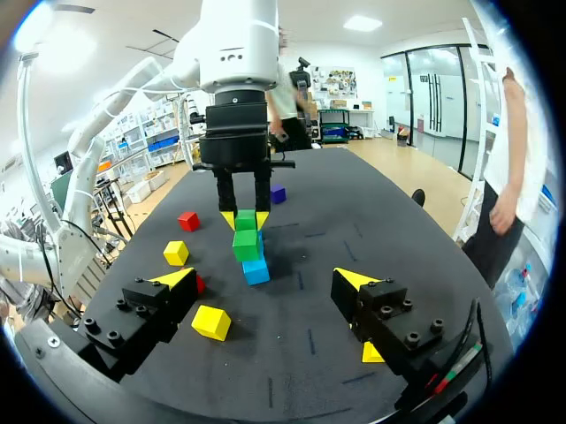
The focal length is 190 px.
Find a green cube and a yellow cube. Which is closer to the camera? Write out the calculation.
Green cube: at (246, 240), depth ≈ 22.8 cm
Yellow cube: at (210, 322), depth ≈ 16.0 cm
Compare the depths: 16.0 < 22.8
Closer: yellow cube
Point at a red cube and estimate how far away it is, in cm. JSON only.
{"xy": [189, 223], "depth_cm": 35.0}
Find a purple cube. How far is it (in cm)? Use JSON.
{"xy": [278, 190], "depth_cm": 40.1}
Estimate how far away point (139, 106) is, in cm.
323.1
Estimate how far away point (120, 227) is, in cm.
182.2
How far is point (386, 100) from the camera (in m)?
3.773
